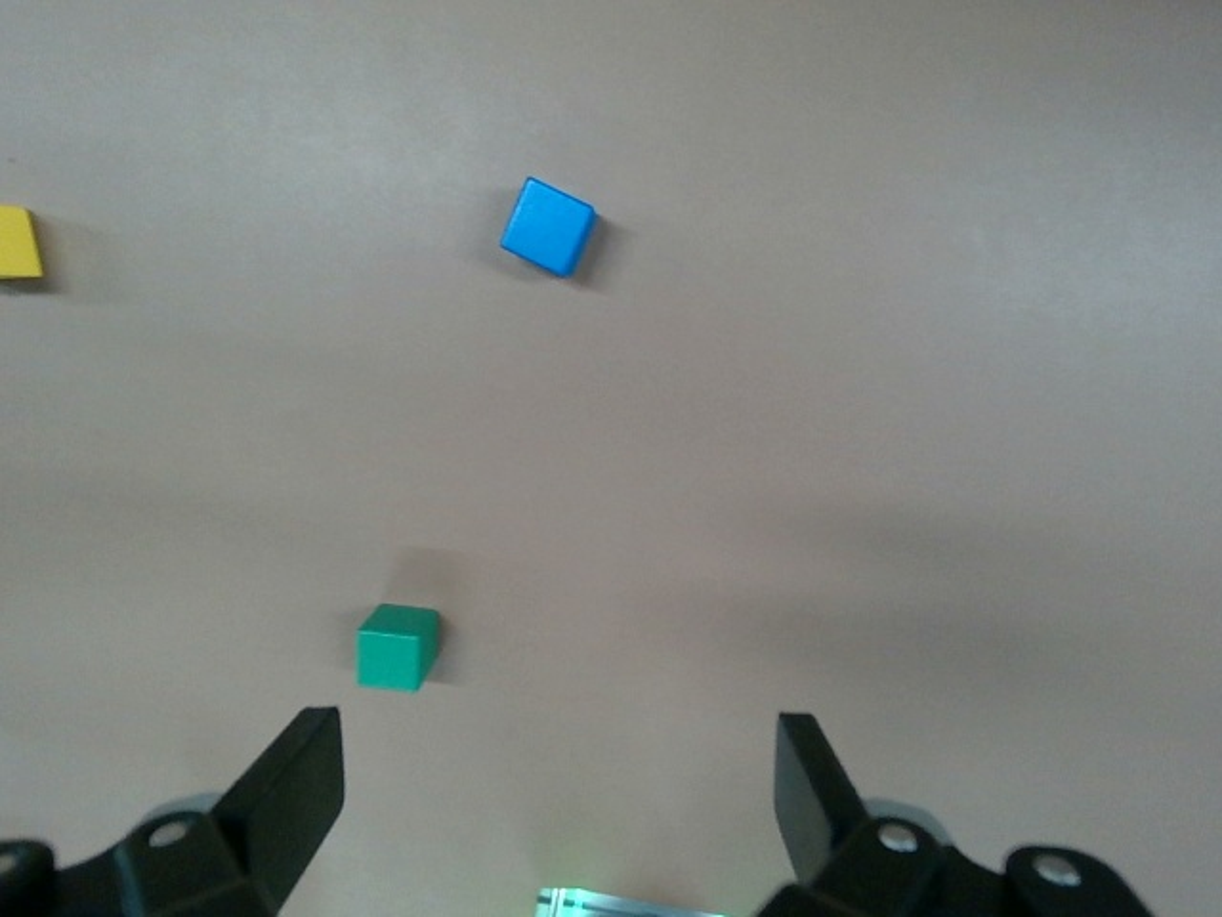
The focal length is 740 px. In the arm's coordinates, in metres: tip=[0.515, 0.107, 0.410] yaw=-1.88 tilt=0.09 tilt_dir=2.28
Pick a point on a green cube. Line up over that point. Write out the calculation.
Green cube: pixel (396, 640)
Spot straight below the gripper: (622, 434)
Error right in the picture ≈ -0.176 m
Error up in the picture ≈ -0.153 m
Picture right, in the arm's axes = (cos(yaw), sin(yaw)) = (cos(-1.88), sin(-1.88)) = (-0.304, -0.953)
Picture up, in the arm's axes = (-sin(yaw), cos(yaw)) = (0.953, -0.304)
Move = error right × picture right + error up × picture up = -0.176 × (-0.304, -0.953) + (-0.153) × (0.953, -0.304) = (-0.092, 0.214) m
New position = tip + move = (0.515, 0.107) + (-0.092, 0.214) = (0.423, 0.321) m
Length of the move = √((-0.092)² + 0.214²) = 0.233 m
Lined up already (within 0.02 m)? 0.233 ≥ 0.02, so no
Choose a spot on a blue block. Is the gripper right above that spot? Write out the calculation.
Blue block: pixel (548, 228)
Spot straight below the gripper: (622, 434)
Error right in the picture ≈ -0.045 m
Error up in the picture ≈ 0.148 m
Picture right, in the arm's axes = (cos(yaw), sin(yaw)) = (cos(-1.88), sin(-1.88)) = (-0.304, -0.953)
Picture up, in the arm's axes = (-sin(yaw), cos(yaw)) = (0.953, -0.304)
Move = error right × picture right + error up × picture up = -0.045 × (-0.304, -0.953) + 0.148 × (0.953, -0.304) = (0.155, -0.002) m
New position = tip + move = (0.515, 0.107) + (0.155, -0.002) = (0.670, 0.105) m
Length of the move = √(0.155² + (-0.002)²) = 0.155 m
Lined up (within 0.02 m)? 0.155 ≥ 0.02, so no
